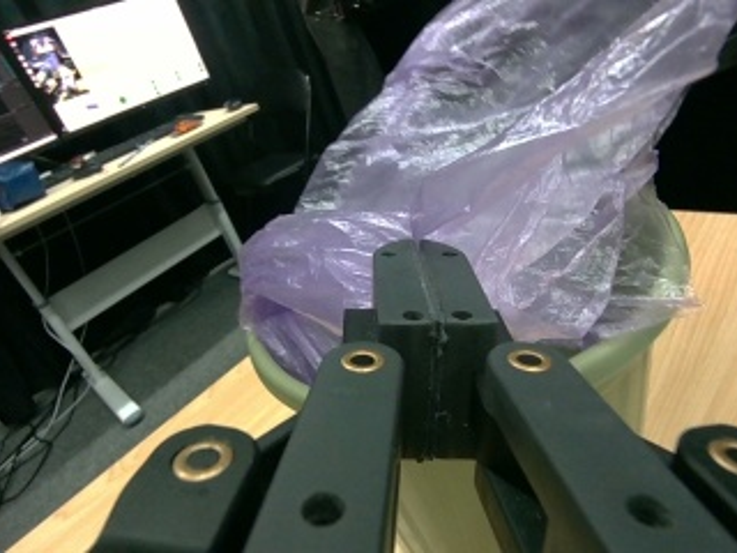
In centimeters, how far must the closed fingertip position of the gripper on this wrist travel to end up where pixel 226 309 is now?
210.3

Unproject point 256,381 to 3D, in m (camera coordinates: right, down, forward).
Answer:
(-0.122, 0.115, 0.548)

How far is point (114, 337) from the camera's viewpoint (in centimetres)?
209.5

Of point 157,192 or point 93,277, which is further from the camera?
point 157,192

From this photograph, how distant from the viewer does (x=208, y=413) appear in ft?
1.731

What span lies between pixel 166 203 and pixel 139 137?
405 millimetres

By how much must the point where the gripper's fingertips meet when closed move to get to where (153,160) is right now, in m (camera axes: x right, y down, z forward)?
(-0.676, -0.366, 1.427)

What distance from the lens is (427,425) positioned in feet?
0.289

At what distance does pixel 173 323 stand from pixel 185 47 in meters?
1.130

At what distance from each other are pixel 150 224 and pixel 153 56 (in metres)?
0.668

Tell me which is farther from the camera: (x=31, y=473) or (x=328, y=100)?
(x=328, y=100)

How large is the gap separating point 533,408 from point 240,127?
248.0cm

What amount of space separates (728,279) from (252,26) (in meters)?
2.470

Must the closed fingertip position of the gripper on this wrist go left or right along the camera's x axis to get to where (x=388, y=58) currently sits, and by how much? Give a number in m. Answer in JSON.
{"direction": "right", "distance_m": 0.044}

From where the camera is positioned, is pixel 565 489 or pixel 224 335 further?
pixel 224 335

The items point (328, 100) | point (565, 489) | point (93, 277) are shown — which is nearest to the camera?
point (565, 489)

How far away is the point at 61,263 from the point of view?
1.893 m

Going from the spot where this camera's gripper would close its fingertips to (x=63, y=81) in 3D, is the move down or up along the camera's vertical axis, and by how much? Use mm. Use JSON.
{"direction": "up", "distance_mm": 670}

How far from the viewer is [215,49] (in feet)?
7.519

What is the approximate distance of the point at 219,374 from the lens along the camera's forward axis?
1735 millimetres

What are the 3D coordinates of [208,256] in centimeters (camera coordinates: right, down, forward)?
(-76.0, -9.3, 237.7)

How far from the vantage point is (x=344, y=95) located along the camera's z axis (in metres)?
1.583

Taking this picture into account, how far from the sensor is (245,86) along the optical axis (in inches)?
95.33

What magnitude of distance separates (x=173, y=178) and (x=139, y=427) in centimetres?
106.4

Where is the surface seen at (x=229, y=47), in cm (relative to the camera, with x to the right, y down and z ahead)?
(-65.4, -107.7, 233.5)

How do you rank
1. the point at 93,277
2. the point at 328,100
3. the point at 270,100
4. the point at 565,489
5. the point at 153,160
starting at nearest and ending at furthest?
1. the point at 565,489
2. the point at 153,160
3. the point at 93,277
4. the point at 328,100
5. the point at 270,100

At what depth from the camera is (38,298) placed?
5.507 feet
